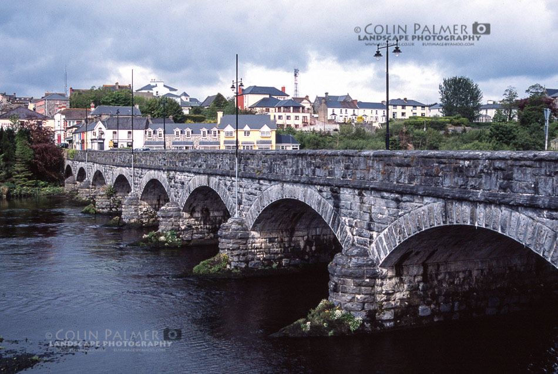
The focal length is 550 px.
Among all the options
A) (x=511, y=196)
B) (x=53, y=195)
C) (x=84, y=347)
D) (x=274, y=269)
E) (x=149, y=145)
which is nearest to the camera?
(x=511, y=196)

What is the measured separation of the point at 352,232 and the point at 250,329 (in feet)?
13.7

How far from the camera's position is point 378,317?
14172mm

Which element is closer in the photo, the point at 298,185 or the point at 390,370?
the point at 390,370

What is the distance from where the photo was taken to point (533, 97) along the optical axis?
177ft

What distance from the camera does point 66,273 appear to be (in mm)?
22656

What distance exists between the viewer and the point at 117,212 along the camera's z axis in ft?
143

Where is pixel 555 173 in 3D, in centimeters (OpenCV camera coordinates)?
(471, -23, 941)

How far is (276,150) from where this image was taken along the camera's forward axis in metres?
19.3

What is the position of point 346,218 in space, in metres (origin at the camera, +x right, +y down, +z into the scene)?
(1.82, 0.84, 14.98)

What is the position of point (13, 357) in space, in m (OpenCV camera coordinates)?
(-6.51, 4.19, 13.55)

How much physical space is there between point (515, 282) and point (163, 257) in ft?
51.5

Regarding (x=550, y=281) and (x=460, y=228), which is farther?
(x=550, y=281)

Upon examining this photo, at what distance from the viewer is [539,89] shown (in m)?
59.4

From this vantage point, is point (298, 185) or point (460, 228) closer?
point (460, 228)

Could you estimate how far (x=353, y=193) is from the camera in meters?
14.7

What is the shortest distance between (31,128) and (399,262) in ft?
213

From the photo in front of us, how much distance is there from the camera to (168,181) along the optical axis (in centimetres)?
3061

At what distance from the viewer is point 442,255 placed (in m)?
14.4

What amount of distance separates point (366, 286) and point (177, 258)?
1350cm

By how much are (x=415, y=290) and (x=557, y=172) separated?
598cm

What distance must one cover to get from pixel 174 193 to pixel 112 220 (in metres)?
8.47

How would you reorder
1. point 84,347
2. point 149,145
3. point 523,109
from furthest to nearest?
point 149,145 → point 523,109 → point 84,347
